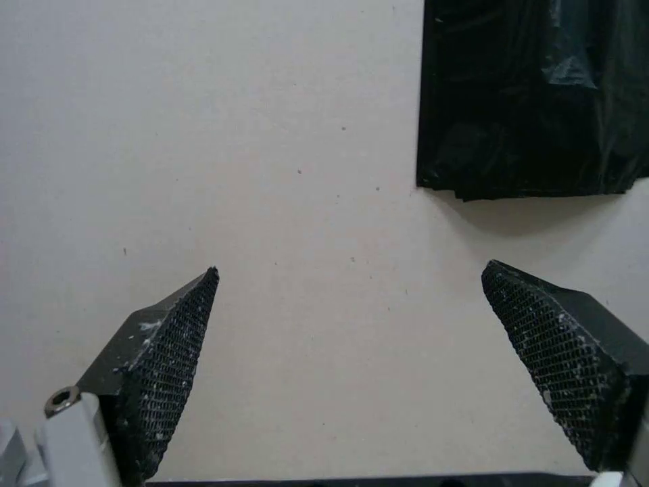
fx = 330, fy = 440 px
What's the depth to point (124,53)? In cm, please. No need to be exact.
43 centimeters.
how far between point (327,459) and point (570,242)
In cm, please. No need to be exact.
42 centimeters.
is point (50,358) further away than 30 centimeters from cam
Yes.
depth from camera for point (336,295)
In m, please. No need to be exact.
0.47 meters.
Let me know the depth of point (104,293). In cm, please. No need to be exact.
48 centimeters.
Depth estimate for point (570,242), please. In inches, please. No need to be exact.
18 inches.
